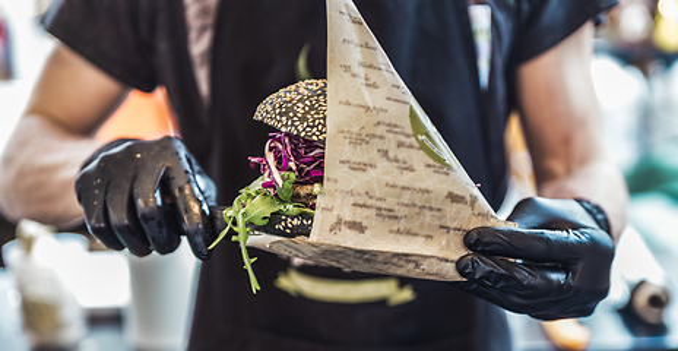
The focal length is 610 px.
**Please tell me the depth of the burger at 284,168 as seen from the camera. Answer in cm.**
50.3 centimeters

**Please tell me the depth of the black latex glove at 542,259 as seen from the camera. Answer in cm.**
48.0 centimeters

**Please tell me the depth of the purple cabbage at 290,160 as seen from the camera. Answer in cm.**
50.4 centimeters

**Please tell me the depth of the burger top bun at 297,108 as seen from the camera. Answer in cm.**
47.0 centimeters

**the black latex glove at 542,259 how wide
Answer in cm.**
9.8 centimeters

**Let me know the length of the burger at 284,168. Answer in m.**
0.173 meters

